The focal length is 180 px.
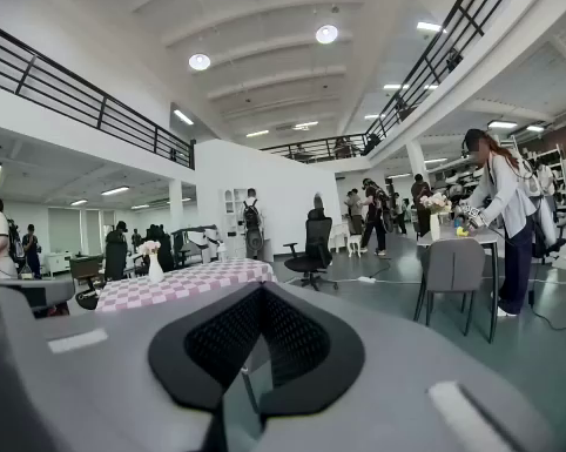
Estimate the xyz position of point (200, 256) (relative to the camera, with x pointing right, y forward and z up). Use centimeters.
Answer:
(-154.9, 313.8, -61.0)

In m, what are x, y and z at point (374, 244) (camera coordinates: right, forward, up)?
(1.989, 3.718, -0.445)

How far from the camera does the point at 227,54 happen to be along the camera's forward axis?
9.034ft

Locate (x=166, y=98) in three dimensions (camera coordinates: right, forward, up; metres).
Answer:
(-2.662, 2.862, 2.869)

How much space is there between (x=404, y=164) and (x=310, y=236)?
322.0cm

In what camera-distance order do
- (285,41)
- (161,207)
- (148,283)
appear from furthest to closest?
(161,207) > (285,41) > (148,283)

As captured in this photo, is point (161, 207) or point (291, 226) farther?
point (161, 207)

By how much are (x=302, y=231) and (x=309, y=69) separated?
153.19 inches

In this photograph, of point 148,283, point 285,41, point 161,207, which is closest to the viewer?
point 148,283

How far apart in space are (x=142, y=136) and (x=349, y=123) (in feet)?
17.295

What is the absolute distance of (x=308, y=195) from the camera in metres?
3.611

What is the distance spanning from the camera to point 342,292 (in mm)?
2140

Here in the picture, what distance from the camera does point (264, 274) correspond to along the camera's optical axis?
131.2cm

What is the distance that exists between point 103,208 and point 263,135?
5824mm

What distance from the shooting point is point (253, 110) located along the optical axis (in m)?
4.610

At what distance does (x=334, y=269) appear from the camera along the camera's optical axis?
2.909 meters

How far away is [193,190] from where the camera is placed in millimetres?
4247

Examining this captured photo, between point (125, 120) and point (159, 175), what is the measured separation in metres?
1.272

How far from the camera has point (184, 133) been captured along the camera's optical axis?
4.065m

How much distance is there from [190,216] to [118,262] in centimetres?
356.6

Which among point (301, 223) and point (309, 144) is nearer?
point (301, 223)

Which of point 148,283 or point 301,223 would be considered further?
point 301,223

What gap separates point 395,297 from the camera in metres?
1.754
